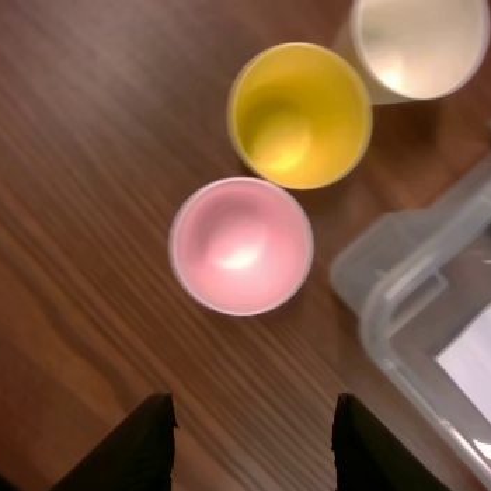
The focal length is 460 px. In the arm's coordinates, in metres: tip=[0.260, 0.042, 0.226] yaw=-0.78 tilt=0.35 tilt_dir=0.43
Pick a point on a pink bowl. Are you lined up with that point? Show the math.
Pink bowl: pixel (239, 233)
Going straight down, the gripper lands at: (213, 259)
Offset right in the picture ≈ 0.018 m
Offset up in the picture ≈ 0.018 m
Picture right, in the arm's axes = (cos(yaw), sin(yaw)) = (cos(-0.78), sin(-0.78)) = (0.711, -0.703)
Picture up, in the arm's axes = (-sin(yaw), cos(yaw)) = (0.703, 0.711)
Move = offset right × picture right + offset up × picture up = 0.018 × (0.711, -0.703) + 0.018 × (0.703, 0.711) = (0.025, 0.000) m
New position = tip + move = (0.260, 0.042) + (0.025, 0.000) = (0.285, 0.042) m
Length of the move = √(0.025² + 0.000²) = 0.025 m
Lined up (within 0.02 m)? 0.025 ≥ 0.02, so no
